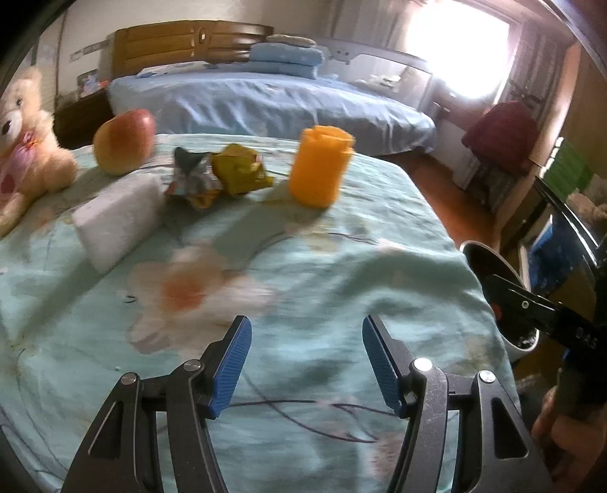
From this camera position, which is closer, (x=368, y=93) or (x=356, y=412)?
(x=356, y=412)

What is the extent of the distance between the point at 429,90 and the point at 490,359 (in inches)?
74.61

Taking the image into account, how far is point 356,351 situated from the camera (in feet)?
0.462

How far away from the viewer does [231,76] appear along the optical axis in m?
0.860

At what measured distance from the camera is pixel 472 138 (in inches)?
58.20

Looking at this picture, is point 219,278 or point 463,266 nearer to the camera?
point 219,278

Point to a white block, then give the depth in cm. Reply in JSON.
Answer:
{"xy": [116, 220], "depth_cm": 12.5}

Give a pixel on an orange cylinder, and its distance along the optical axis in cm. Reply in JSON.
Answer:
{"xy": [321, 167], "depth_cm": 20.1}

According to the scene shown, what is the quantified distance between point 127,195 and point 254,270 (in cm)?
11.4

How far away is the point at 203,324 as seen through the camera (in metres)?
0.131

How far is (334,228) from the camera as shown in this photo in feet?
0.718

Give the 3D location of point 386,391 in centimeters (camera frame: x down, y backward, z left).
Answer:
(4.9, -7.4, -3.0)

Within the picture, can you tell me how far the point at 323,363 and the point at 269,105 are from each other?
1.730 ft

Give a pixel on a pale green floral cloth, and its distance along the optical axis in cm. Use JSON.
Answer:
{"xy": [342, 266], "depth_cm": 18.2}

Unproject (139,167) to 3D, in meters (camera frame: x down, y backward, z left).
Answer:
(-0.119, -0.227, 0.218)

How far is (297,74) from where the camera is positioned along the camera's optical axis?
50.01 inches

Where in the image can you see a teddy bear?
(27,144)

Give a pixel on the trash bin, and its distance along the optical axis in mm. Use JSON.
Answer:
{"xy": [493, 262], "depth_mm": 320}

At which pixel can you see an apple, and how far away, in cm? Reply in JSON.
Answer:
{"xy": [124, 141], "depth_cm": 18.0}

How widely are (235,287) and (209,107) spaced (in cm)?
40.9

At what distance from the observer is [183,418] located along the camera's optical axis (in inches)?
1.90

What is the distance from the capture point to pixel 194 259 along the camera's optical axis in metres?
0.162

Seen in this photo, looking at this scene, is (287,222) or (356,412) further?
(287,222)
